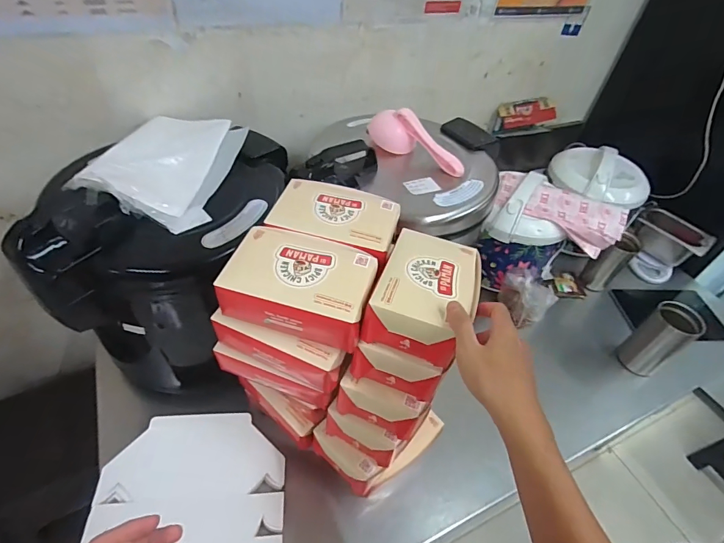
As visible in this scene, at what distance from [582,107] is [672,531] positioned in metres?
1.469

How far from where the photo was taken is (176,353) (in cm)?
74.5

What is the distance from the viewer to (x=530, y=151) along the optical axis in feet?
4.462

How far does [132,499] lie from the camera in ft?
2.154

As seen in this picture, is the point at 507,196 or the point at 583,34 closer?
the point at 507,196

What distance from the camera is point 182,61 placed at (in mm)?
737

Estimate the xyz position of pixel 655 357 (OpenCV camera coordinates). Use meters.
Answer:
(0.646, 0.189, 0.891)

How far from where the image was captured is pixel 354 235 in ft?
1.812

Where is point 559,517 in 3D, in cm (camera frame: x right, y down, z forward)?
(16.3, 20.4, 33.5)

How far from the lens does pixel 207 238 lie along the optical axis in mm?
573

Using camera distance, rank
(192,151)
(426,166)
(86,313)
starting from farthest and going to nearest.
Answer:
1. (426,166)
2. (192,151)
3. (86,313)

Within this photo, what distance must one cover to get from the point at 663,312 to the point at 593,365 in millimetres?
191

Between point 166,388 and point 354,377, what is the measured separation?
433 millimetres

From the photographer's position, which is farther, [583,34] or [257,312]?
[583,34]

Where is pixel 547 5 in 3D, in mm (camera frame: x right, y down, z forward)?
(448, -642, 978)

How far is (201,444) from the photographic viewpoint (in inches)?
28.94

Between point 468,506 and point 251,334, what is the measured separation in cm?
49.2

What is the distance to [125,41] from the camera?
0.678 metres

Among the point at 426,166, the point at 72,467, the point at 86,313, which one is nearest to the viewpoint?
the point at 86,313

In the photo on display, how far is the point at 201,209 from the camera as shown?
620 millimetres

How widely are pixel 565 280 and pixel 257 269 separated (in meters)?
0.895

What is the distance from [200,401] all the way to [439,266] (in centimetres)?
54.6

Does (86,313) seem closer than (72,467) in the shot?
Yes
